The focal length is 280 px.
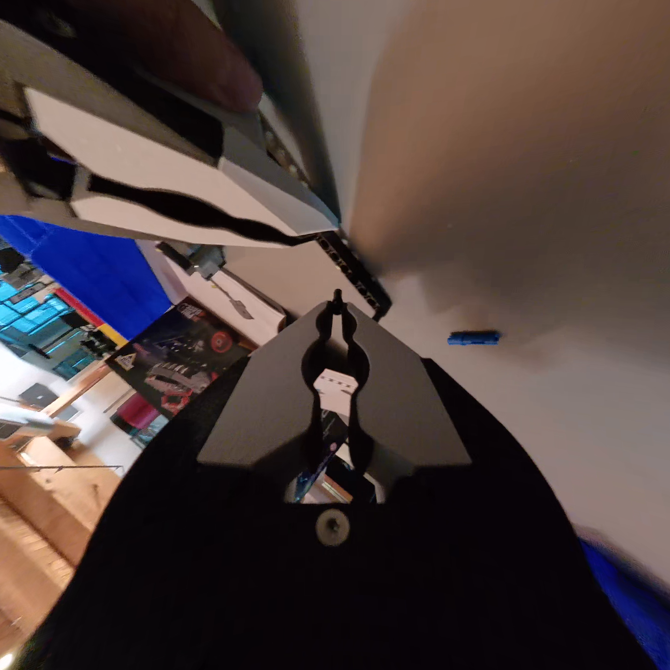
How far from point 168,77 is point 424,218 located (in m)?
0.095

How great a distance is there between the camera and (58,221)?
116 mm

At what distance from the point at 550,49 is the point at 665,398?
4.83 inches

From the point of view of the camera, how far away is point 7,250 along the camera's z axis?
2895 millimetres

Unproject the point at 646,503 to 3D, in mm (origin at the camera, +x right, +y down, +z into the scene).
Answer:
(166, 90, 150)

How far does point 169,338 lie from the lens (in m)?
0.393

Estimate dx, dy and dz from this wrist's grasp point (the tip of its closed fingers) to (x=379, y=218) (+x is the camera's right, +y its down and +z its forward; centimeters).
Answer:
(2.0, -3.7, -2.8)

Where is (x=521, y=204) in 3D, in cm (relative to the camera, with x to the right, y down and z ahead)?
(5.9, -4.1, 8.8)

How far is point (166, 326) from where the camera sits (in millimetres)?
402

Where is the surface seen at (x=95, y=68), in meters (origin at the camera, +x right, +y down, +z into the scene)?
(-0.051, -0.057, 0.060)

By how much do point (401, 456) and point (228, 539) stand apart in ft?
0.127

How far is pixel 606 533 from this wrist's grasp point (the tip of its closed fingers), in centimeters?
24.6

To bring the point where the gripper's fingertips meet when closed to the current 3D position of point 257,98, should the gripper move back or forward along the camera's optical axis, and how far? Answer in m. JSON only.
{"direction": "back", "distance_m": 0.050}

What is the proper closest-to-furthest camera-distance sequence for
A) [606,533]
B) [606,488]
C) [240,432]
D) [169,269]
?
1. [240,432]
2. [606,488]
3. [606,533]
4. [169,269]

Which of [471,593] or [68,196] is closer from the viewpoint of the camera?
[471,593]

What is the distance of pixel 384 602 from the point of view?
0.042m

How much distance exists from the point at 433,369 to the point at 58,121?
0.400 feet

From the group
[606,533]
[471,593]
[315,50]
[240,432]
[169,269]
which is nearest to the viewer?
[471,593]

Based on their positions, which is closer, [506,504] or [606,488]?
[506,504]

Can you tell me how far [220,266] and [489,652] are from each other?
271 millimetres

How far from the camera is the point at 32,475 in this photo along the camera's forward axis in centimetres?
418.5

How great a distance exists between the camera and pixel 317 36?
0.089 meters

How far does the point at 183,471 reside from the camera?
6.2 cm

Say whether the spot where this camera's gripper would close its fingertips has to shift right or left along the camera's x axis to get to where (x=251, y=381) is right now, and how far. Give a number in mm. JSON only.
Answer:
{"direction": "left", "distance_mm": 26}

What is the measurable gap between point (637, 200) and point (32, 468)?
6223 millimetres

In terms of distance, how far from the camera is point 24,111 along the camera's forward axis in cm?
6.8
